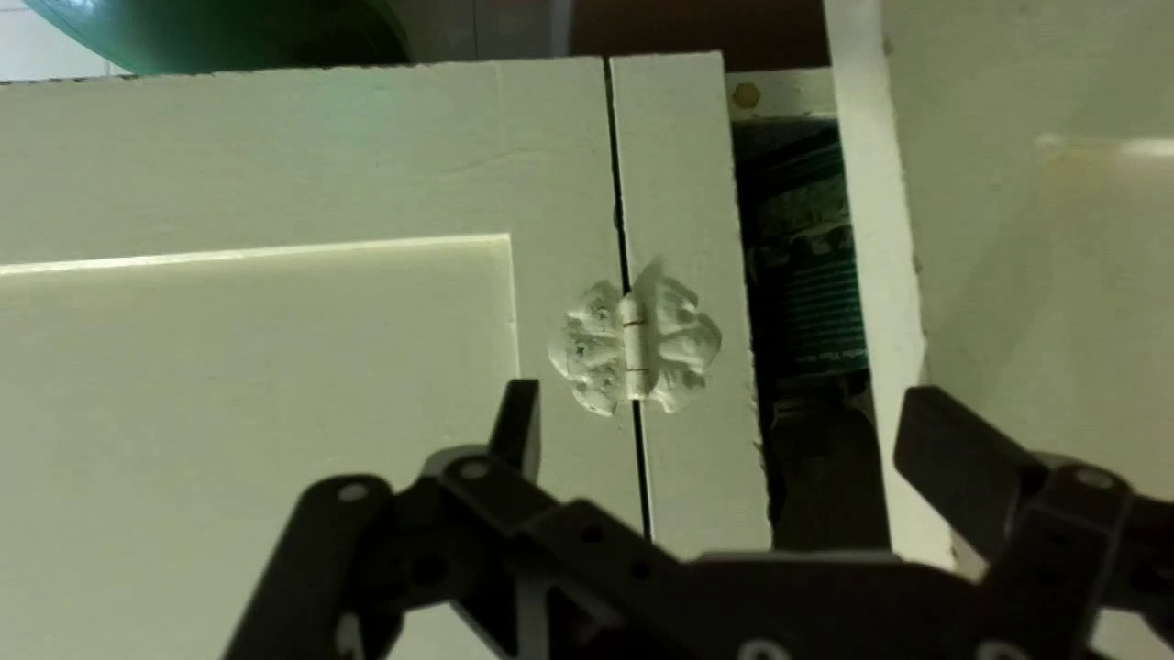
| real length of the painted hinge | 65 mm |
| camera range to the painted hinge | 250 mm |
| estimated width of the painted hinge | 40 mm |
